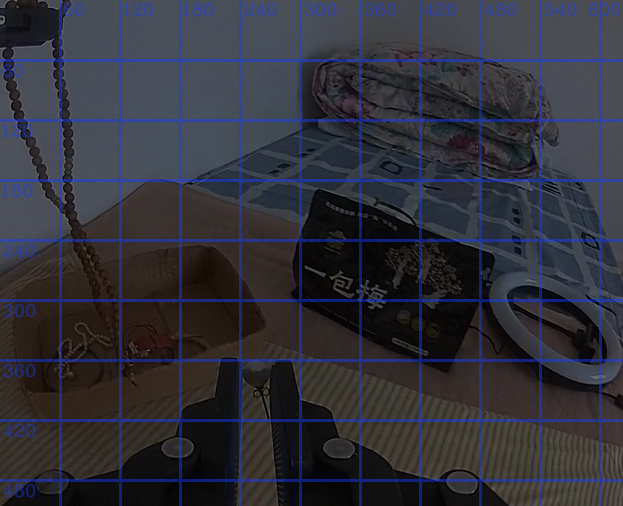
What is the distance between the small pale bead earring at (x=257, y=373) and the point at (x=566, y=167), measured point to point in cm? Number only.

169.0

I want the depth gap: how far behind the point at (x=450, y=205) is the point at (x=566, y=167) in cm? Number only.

46.9

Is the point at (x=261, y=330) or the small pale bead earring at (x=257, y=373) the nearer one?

small pale bead earring at (x=257, y=373)

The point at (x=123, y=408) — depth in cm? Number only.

35.2

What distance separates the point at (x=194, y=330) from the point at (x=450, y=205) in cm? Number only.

68.1

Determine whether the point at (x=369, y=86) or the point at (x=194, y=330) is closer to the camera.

point at (x=194, y=330)

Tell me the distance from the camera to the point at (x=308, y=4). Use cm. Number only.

107.1

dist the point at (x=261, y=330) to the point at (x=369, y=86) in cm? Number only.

95.0

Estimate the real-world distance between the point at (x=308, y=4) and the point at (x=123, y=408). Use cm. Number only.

118.1

